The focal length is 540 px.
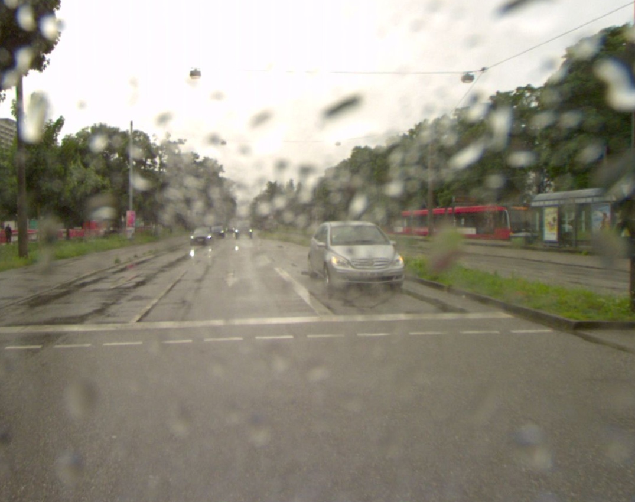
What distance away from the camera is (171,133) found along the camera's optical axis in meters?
59.7

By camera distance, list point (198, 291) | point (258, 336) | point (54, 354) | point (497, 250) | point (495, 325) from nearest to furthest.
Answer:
point (54, 354) < point (258, 336) < point (495, 325) < point (198, 291) < point (497, 250)

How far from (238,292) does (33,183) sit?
14.8 metres

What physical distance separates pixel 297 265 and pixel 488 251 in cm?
1516

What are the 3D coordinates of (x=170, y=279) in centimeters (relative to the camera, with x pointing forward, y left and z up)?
(1655, 479, -89)

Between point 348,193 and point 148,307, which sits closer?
point 148,307

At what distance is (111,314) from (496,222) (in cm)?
4396

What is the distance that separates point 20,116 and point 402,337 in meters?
19.4

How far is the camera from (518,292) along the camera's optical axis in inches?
434

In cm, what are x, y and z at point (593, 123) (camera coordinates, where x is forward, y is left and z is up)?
(5064, -2278, 1100)

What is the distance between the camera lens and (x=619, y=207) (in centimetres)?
862

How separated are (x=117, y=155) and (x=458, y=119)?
49866 mm

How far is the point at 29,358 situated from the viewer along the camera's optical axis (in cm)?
682

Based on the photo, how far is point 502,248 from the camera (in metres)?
35.1

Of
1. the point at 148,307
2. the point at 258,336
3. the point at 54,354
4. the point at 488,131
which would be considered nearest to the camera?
the point at 54,354

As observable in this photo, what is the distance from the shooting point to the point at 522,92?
64.3 metres

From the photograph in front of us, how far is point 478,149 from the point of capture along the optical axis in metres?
69.2

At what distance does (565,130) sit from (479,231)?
12.0 metres

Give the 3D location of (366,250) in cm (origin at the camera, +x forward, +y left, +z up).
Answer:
(1285, -100, 1)

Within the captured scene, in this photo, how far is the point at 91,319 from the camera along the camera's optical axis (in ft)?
31.9

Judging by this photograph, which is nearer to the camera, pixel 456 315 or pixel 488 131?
pixel 456 315

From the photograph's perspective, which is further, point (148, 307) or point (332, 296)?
point (332, 296)

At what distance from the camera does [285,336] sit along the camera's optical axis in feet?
26.7
